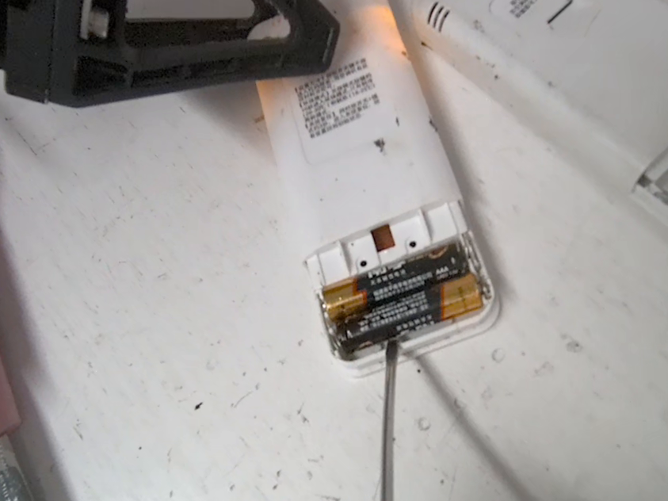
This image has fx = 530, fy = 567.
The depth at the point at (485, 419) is 14.3 cm.
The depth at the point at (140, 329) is 18.8 cm.
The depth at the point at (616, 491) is 12.6 cm.
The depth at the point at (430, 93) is 19.4 cm.
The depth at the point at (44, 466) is 17.8 cm.
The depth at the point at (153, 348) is 18.4 cm.
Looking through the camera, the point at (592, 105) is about 15.6 cm away.
